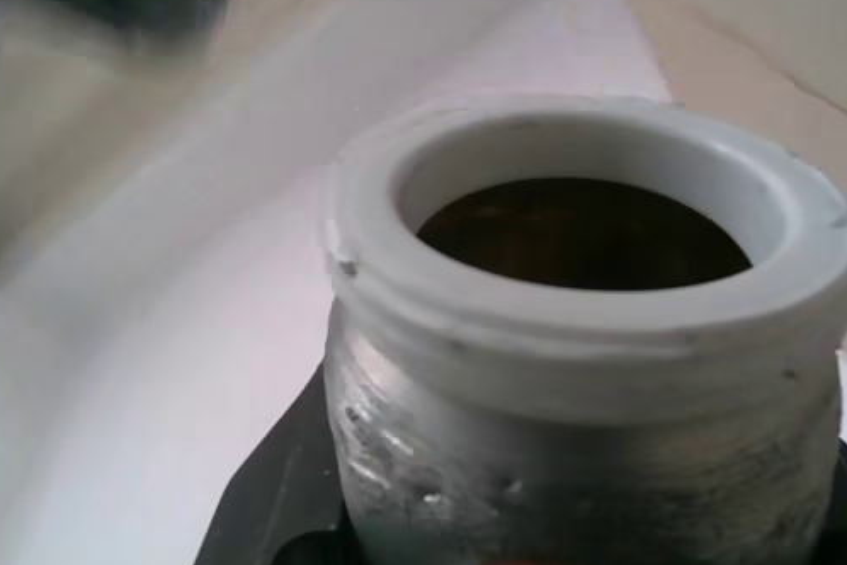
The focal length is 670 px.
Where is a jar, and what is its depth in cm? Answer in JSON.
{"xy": [659, 254], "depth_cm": 6.7}
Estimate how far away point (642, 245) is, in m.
0.068
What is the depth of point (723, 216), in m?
0.062
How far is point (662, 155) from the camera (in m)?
0.063
